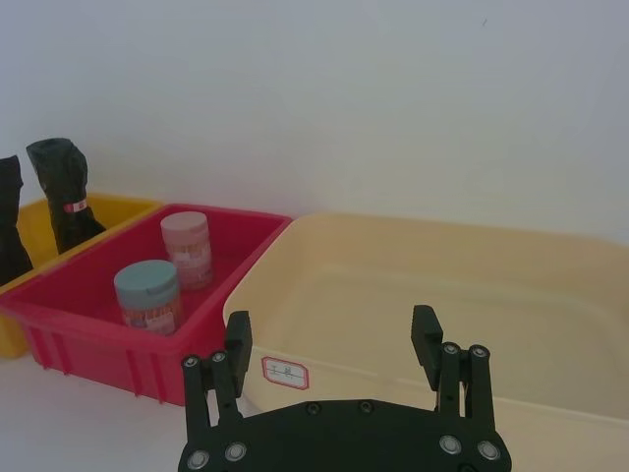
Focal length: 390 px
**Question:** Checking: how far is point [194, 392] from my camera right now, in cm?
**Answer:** 13.4 centimeters

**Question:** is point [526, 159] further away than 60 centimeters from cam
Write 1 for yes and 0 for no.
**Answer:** 0

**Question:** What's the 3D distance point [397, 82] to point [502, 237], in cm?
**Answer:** 20.3 centimeters

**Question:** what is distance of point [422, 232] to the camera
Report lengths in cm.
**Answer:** 44.5 centimeters

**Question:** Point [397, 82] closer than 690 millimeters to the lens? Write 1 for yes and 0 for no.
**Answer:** 1

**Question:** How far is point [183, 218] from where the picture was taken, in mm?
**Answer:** 428 millimeters

